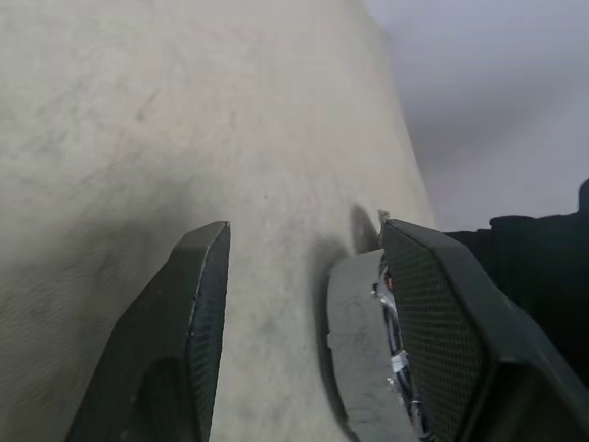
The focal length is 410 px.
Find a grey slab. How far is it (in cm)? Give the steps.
Location: (359, 349)
Opposite edges: (331, 357), (389, 347)
Size in the image = sqrt((389 - 331)**2 + (357 - 347)**2) = 59 px
Real size ~ 2.4 cm
Distance = focal length * real size / size in the image = 410 * 2.4 / 59 = 16.7 cm
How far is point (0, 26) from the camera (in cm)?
8.8
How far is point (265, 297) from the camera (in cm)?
14.3
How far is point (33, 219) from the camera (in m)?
0.08
